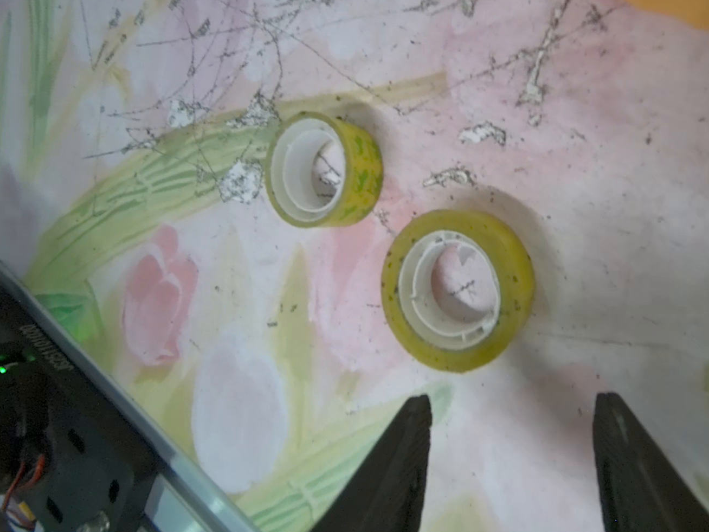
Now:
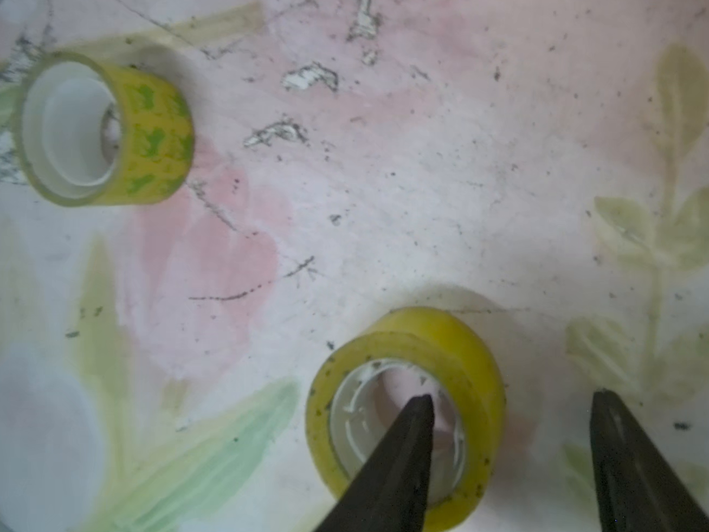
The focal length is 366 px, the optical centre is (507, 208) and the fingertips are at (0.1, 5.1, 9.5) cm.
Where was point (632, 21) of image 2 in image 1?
out of view
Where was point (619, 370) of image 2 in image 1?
out of view
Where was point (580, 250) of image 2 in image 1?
out of view
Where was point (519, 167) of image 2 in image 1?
[665, 219]
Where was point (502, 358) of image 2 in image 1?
[640, 388]
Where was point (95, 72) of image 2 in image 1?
[330, 127]
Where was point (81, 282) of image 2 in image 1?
[283, 283]
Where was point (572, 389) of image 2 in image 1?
[706, 423]
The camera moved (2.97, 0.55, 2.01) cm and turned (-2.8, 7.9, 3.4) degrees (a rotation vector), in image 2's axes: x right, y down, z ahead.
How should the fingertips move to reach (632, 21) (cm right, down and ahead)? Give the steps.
In image 1: out of view, so can't triangulate
Estimated depth ≈ 9.2 cm
Right of the camera ≈ 3.2 cm
Down from the camera ≈ -4.4 cm
Offset = (right, down, depth) − fingertips = (3.2, -4.4, 9.2) − (0.1, 5.1, 9.5) = (3.1, -9.5, -0.3) cm
Between the fingers? no
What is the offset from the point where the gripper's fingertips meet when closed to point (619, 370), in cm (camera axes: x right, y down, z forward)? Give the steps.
In image 1: out of view, so can't triangulate
Estimated depth ≈ 9.7 cm
Right of the camera ≈ 3.0 cm
Down from the camera ≈ 4.0 cm
Offset = (right, down, depth) − fingertips = (3.0, 4.0, 9.7) − (0.1, 5.1, 9.5) = (2.9, -1.1, 0.2) cm
Between the fingers? maybe
